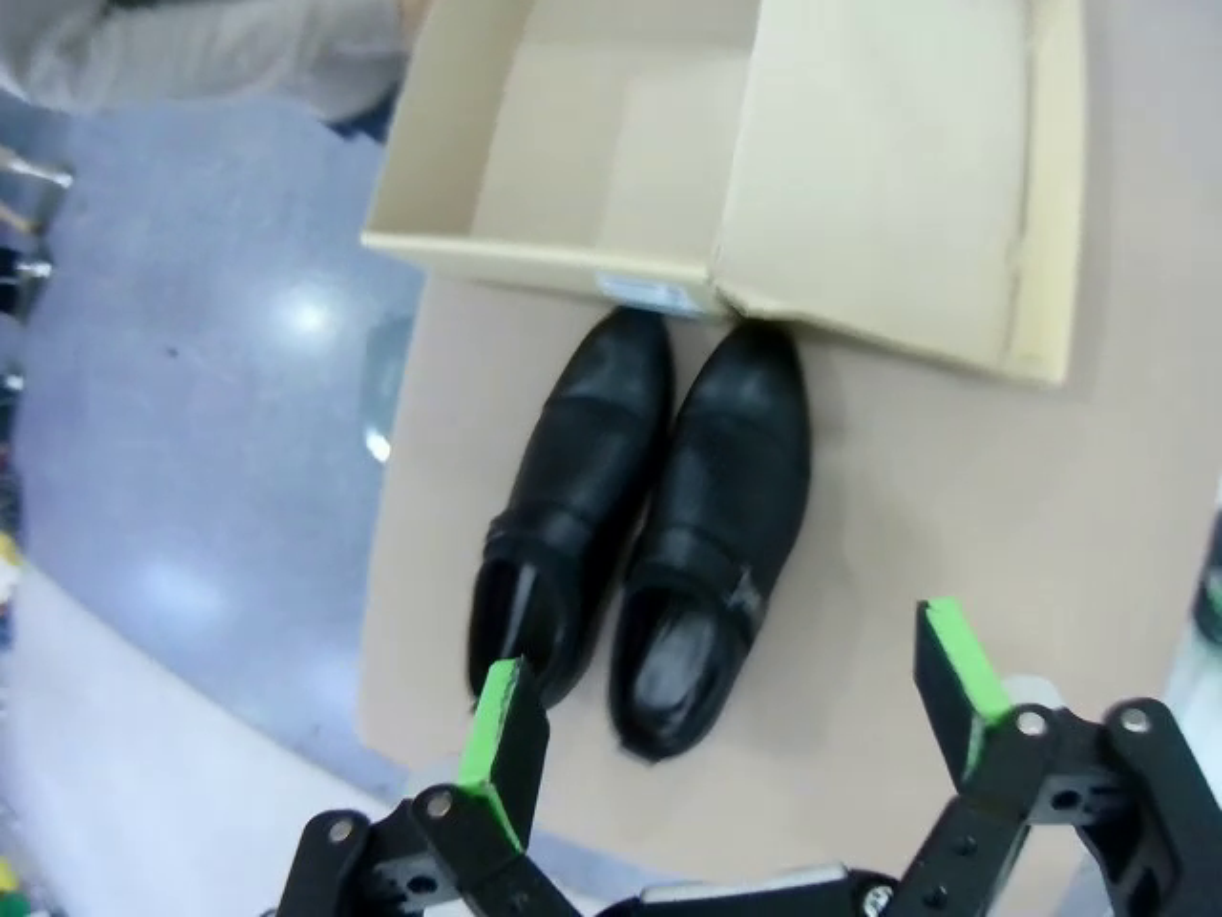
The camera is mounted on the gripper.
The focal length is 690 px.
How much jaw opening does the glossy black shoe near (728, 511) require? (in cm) 8.4 cm
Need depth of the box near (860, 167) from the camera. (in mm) 324 mm
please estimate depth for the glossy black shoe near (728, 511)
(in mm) 382 mm
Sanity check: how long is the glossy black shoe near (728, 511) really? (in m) 0.264 m
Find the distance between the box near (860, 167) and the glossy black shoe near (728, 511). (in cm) 20.3 cm
